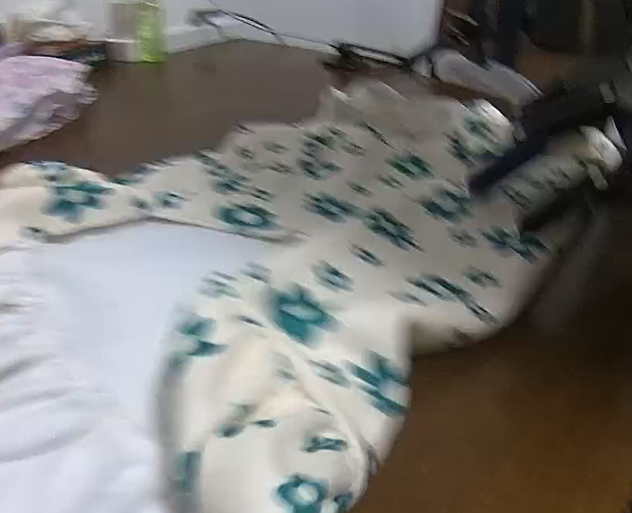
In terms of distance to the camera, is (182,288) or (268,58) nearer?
(182,288)

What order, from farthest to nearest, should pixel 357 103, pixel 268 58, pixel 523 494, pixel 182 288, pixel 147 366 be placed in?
pixel 268 58
pixel 357 103
pixel 182 288
pixel 147 366
pixel 523 494

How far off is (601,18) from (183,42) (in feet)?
2.36

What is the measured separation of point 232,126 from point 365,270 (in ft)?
0.91

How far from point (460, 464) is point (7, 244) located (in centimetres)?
24.8

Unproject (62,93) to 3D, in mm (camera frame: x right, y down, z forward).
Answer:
(-215, -156, 460)

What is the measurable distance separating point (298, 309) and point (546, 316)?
14.6 centimetres

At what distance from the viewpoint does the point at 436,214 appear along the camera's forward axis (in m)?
0.33

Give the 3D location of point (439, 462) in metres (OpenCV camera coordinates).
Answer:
(0.046, 0.072, 0.194)

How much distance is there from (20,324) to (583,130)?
325 millimetres

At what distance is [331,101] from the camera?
46.2 centimetres

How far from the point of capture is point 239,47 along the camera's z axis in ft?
2.67

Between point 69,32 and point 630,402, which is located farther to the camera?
point 69,32

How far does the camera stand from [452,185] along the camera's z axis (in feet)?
1.21

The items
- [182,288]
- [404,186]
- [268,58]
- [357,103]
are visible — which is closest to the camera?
[182,288]

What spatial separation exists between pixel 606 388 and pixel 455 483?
102 mm

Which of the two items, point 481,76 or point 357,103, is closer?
point 357,103

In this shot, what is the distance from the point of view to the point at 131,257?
280mm

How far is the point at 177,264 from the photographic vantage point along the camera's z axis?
0.912 feet

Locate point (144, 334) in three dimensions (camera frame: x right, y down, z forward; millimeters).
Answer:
(-72, 32, 233)

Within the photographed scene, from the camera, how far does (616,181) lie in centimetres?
25.7

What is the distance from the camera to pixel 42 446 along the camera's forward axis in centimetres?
17.4

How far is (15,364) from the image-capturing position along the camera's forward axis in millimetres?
207
